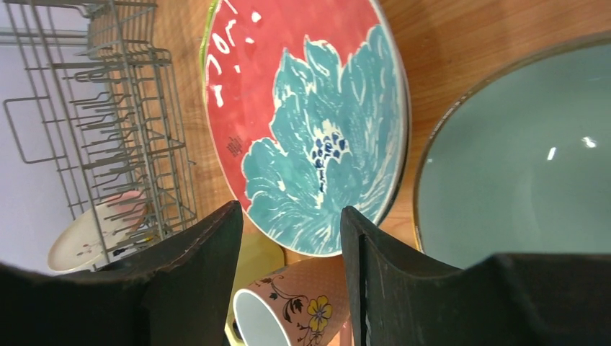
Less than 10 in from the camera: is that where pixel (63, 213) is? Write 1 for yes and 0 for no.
0
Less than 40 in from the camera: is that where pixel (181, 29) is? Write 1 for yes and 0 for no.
1
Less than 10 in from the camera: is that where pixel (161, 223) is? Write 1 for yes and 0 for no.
0
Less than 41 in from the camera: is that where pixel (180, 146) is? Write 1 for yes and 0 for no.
1
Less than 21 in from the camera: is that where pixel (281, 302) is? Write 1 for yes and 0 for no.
1
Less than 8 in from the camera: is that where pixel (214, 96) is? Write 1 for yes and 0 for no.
0
